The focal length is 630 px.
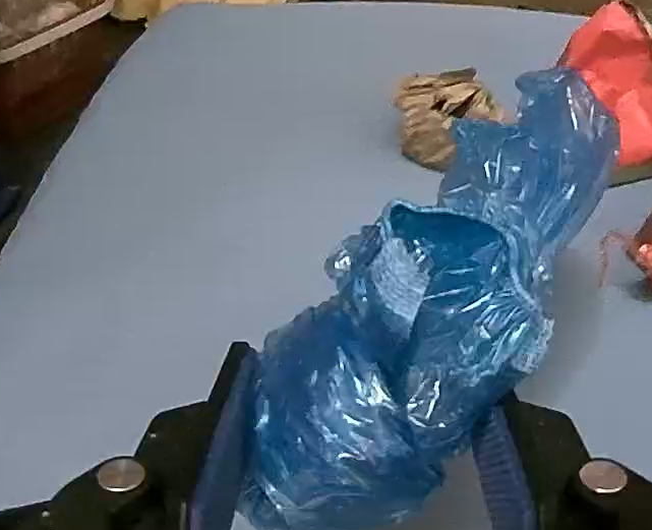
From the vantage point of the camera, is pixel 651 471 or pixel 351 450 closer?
pixel 351 450

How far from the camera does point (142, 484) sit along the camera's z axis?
0.077 m

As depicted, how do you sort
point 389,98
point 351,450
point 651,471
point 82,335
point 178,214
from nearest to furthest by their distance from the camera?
point 351,450, point 651,471, point 82,335, point 178,214, point 389,98

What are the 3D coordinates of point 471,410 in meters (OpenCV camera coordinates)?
(0.024, 0.025, 0.101)

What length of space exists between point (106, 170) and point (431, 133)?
0.495 feet

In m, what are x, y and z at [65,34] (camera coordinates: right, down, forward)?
(-0.183, -0.155, 0.388)

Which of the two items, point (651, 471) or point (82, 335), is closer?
point (651, 471)

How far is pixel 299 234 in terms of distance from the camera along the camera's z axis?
0.251m

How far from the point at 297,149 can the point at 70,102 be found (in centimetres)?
24.6

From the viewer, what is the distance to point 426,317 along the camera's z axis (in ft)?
0.346

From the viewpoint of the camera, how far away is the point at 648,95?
26.4 cm

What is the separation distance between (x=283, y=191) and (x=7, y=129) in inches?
10.37

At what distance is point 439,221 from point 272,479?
0.181ft

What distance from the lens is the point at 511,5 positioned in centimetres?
66.1

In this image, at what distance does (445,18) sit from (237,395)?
1.131 ft

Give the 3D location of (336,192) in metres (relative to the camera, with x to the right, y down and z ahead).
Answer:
(0.004, -0.031, 0.269)

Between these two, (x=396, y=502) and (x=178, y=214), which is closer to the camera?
(x=396, y=502)

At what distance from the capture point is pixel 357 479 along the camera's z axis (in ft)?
0.326

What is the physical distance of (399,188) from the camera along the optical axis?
0.885 feet

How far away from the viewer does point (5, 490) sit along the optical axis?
171 millimetres

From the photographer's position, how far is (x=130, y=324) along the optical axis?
22.0 cm

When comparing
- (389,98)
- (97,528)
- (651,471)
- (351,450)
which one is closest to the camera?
(97,528)

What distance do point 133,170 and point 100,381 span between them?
11.6 centimetres
